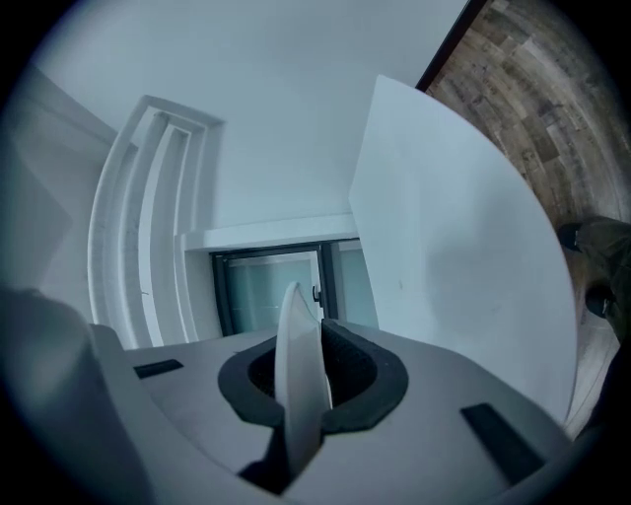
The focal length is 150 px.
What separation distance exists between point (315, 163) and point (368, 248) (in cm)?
62.0

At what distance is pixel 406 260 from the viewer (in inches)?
14.07

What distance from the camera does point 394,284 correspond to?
42.7 cm

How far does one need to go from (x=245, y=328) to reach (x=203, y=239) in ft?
2.552

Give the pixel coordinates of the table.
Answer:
(463,247)

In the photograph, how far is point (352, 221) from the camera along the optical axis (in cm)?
80.9

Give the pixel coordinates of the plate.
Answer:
[299, 380]

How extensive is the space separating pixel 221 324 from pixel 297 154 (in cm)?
137.7

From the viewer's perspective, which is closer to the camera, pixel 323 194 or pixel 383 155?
pixel 383 155

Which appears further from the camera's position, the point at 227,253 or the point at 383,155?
the point at 227,253

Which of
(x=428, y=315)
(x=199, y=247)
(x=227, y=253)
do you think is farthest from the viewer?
(x=227, y=253)

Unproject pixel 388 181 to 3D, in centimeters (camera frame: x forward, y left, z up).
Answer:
(38.6, -20.9, 19.6)

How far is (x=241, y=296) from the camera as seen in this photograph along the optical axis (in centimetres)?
108.6

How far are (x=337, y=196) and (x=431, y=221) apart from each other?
0.641 metres

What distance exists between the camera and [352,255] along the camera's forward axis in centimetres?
115.8

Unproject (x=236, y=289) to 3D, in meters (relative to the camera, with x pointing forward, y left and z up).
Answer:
(1.086, 0.645, -0.320)

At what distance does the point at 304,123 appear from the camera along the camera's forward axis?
862 millimetres

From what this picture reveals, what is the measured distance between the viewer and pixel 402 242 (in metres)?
0.367

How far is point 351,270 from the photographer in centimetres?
114.6
